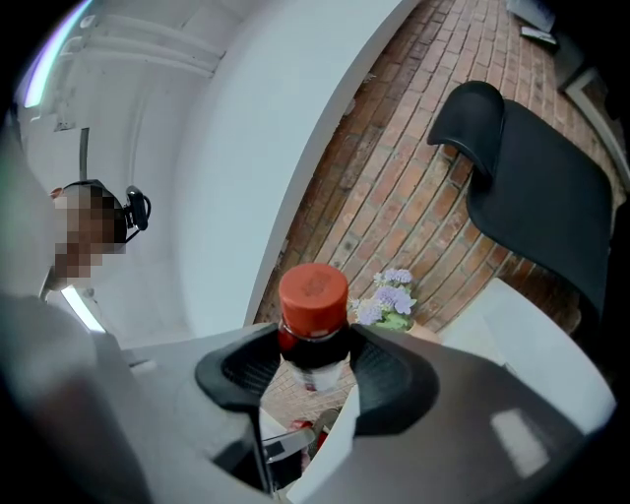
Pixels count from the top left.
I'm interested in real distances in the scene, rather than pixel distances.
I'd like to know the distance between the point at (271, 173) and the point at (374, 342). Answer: 52.2 centimetres.
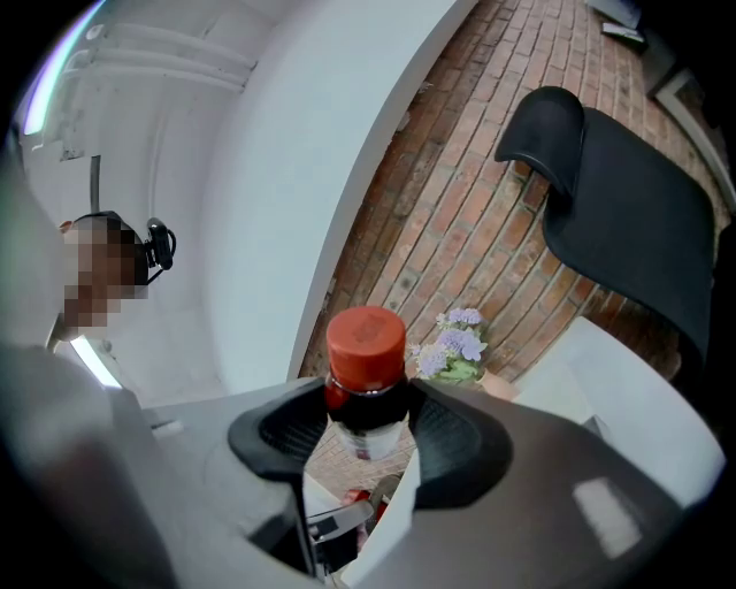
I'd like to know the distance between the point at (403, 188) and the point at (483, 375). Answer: 56.8 centimetres.
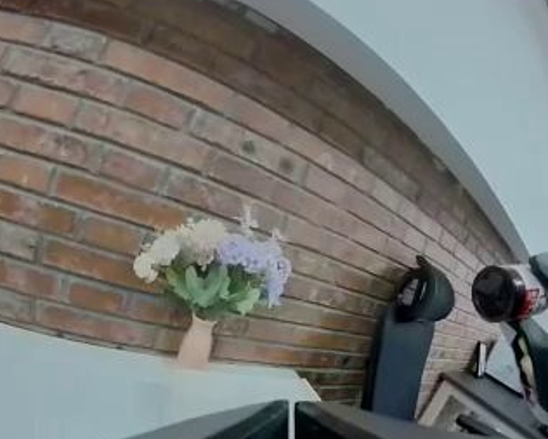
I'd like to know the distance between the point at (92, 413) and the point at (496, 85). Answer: 115.2 centimetres.
